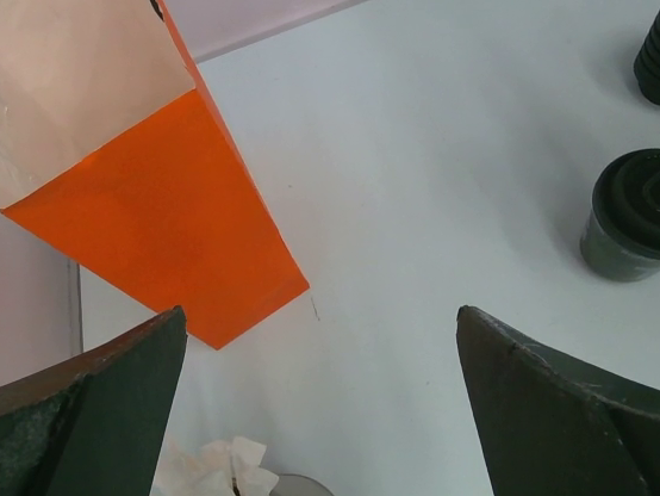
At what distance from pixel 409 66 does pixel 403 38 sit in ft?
0.15

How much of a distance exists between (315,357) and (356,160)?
0.707 feet

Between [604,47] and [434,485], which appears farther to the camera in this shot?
[604,47]

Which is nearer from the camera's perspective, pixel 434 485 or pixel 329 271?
pixel 434 485

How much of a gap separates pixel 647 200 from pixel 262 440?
1.154 feet

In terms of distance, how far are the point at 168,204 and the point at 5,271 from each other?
0.31 m

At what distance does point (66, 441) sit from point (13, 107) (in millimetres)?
343

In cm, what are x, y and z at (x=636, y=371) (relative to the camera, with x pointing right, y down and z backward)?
(24.8, 10.0, -37.3)

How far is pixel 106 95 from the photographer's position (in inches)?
16.70

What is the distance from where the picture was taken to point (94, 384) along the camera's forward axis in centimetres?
8.9

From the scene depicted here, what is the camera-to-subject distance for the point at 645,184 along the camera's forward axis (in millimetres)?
331

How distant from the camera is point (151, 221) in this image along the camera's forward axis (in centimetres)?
26.7

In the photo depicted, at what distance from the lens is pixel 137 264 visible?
0.945ft

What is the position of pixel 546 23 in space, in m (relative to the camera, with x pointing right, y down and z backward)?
(0.249, -0.259, -0.542)

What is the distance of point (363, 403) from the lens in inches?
15.65

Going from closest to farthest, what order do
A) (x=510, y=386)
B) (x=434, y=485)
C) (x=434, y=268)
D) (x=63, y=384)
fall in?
(x=63, y=384) → (x=510, y=386) → (x=434, y=485) → (x=434, y=268)

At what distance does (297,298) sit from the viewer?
1.476 ft

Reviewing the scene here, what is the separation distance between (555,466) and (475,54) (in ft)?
1.78

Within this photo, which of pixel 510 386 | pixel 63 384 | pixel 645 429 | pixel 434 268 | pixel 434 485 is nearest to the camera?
pixel 645 429

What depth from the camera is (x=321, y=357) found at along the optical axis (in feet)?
1.38

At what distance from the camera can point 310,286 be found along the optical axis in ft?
1.48

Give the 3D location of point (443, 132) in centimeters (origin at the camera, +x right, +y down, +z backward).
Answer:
(12.2, -12.3, -50.2)

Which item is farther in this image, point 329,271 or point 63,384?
point 329,271
